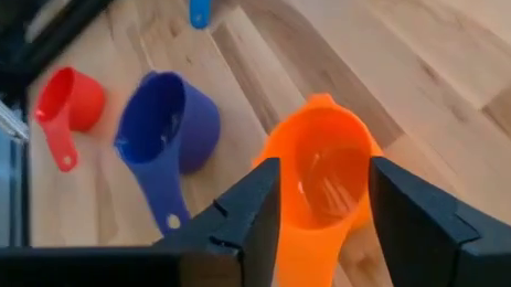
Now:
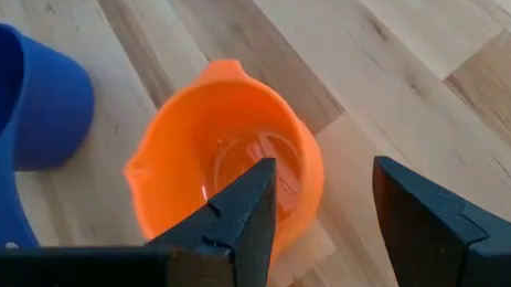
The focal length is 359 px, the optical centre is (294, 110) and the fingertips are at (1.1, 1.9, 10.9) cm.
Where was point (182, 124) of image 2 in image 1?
[289, 139]
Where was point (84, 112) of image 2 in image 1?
[214, 133]
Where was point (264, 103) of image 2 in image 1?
[348, 124]
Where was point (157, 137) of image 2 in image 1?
[271, 149]
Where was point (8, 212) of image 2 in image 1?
[172, 195]
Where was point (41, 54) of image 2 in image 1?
[193, 92]
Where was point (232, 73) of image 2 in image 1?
[326, 102]
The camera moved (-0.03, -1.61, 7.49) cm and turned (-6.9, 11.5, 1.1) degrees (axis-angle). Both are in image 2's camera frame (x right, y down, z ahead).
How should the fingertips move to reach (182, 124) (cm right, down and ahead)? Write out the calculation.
In image 1: (289, 139)
Lens distortion: small
Corrected for the turn = (289, 139) rotated by (6.9, -11.5, -1.1) degrees = (216, 97)
Parallax in x = 216 - 182 = 34 px
Pixels from centre = 216 - 294 = -78 px
Depth = (focal length * move right - pixels from centre * move ahead) / parallax = (359 * (-0.03) - (-78) * 7.49) / 34 = (-10.77 - (-584.22)) / 34 = 573.45 / 34 = 16.9 cm
Right of the camera = (x - centre x) * depth / focal length = (182 - 294) * 16.9 / 359 = -5.3 cm
Down from the camera = (y - centre y) * depth / focal length = (124 - 110) * 16.9 / 359 = 0.7 cm
Offset = (right, down, depth) - fingertips = (-5.3, 0.7, 16.9) - (1.1, 1.9, 10.9) = (-6.4, -1.2, 6.0) cm
Between the fingers? no
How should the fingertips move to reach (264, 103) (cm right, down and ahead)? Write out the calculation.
In image 1: (348, 124)
Lens distortion: small
Corrected for the turn = (348, 124) rotated by (6.9, -11.5, -1.1) degrees = (275, 80)
Parallax in y = 80 - 103 = -23 px
Pixels from centre = 80 - 110 = -30 px
Depth = (focal length * move down - pixels from centre * move ahead) / parallax = (359 * (-1.61) - (-30) * 7.49) / (-23) = (-577.99 - (-224.7)) / (-23) = -353.29 / (-23) = 15.4 cm
Right of the camera = (x - centre x) * depth / focal length = (264 - 294) * 15.4 / 359 = -1.3 cm
Down from the camera = (y - centre y) * depth / focal length = (103 - 110) * 15.4 / 359 = -0.3 cm
Offset = (right, down, depth) - fingertips = (-1.3, -0.3, 15.4) - (1.1, 1.9, 10.9) = (-2.4, -2.2, 4.5) cm
Between the fingers? no
